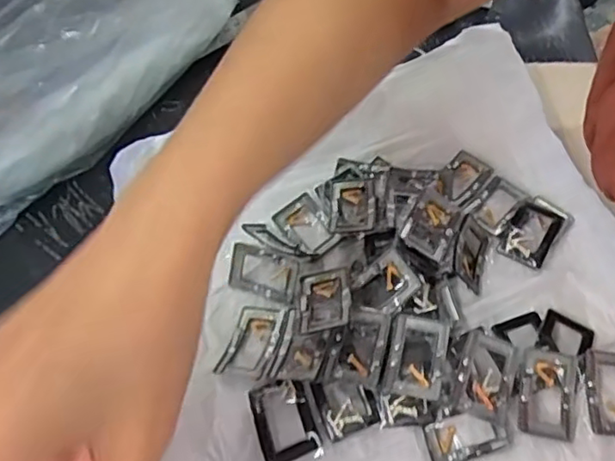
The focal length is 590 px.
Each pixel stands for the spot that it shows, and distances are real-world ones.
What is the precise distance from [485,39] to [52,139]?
0.311 metres

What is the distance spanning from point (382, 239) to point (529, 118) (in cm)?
13.9

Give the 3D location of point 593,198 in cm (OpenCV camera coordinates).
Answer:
(17.9, -2.0, 34.5)

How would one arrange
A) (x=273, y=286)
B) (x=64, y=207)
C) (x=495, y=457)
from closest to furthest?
1. (x=495, y=457)
2. (x=273, y=286)
3. (x=64, y=207)

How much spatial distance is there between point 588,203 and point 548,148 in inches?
1.87

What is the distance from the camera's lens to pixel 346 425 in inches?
11.95

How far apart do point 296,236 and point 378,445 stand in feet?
0.435

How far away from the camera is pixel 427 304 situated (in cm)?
32.1

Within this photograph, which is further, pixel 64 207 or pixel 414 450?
pixel 64 207

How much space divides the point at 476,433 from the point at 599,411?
64 millimetres

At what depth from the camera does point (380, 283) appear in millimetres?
333

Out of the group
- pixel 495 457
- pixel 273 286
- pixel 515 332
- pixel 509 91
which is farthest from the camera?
pixel 509 91

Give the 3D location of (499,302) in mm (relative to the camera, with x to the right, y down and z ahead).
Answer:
(111, 41, 329)

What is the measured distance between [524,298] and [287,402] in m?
0.143

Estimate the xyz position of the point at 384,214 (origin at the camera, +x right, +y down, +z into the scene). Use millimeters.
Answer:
(48, -10, 355)

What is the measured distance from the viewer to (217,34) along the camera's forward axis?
51.1 cm

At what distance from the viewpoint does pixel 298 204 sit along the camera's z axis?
0.380m

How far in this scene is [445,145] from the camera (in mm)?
398

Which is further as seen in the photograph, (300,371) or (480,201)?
(480,201)

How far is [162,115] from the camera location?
0.488 meters

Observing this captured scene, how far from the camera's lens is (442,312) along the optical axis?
0.322m

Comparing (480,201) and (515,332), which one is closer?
(515,332)

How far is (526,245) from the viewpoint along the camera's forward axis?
0.345 m
